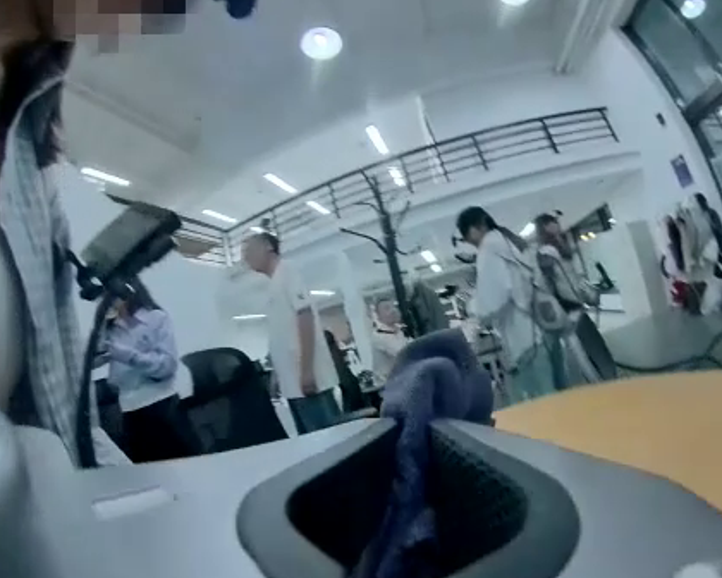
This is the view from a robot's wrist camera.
(1) What's the z-distance of the cloth at (408, 465) from the camera? [metres] Reply in plain English.
Solution: The camera depth at the cloth at (408, 465) is 0.09 meters.
(2) So how far away from us is the surface at (432, 403) in this picture? [metres] Reply in plain English.
Solution: The surface at (432, 403) has a depth from the camera of 0.10 meters.
(3) How far apart, point to point, are the surface at (532, 112) and the cloth at (408, 465)? [metres] Reply in plain English.
Solution: The estimated distance from the cloth at (408, 465) to the surface at (532, 112) is 3.16 meters.
(4) Where along the depth axis is the surface at (377, 98), counting from the camera? [metres] Reply in plain English.
Solution: The range from the camera to the surface at (377, 98) is 2.45 meters.
(5) How far off is the surface at (532, 112) from whoever took this picture? [metres] Reply in plain English.
Solution: Measured from the camera, the surface at (532, 112) is 1.97 meters away.
